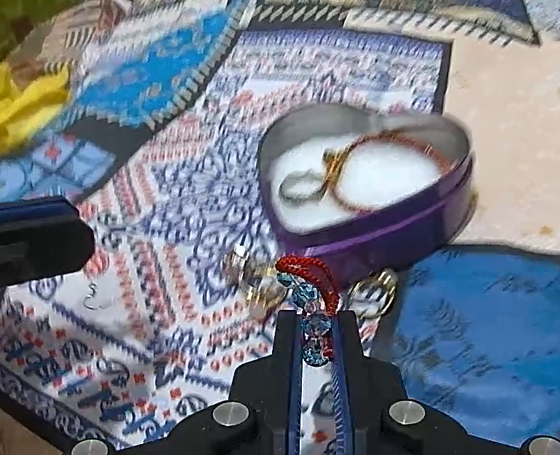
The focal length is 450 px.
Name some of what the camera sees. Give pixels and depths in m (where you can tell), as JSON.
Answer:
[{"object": "gold chain bracelet", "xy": [380, 170]}, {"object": "ring", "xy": [300, 189]}, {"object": "silver earring", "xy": [94, 294], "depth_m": 0.185}, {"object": "purple heart-shaped tin", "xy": [395, 229], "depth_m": 0.170}]

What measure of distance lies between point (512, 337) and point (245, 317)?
0.352 feet

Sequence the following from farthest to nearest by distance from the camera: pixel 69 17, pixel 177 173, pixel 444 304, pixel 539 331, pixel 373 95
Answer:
pixel 69 17
pixel 373 95
pixel 177 173
pixel 444 304
pixel 539 331

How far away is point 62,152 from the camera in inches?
9.93

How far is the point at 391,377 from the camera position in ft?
0.302

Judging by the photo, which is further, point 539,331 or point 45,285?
point 45,285

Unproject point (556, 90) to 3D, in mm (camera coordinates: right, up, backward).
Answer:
(187, 93, -255)

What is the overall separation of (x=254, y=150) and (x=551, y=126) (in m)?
0.182

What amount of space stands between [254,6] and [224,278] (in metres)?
0.269

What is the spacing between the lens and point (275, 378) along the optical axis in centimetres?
9.2

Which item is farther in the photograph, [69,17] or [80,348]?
[69,17]

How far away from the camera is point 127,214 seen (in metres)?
0.225

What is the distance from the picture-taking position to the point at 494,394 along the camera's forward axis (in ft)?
0.439

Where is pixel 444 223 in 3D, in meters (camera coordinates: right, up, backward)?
(0.069, 0.001, -0.182)

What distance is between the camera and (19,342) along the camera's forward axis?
0.165 meters

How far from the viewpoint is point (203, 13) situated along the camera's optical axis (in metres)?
0.533

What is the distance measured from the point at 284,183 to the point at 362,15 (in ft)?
0.679

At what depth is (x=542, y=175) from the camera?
0.672 feet
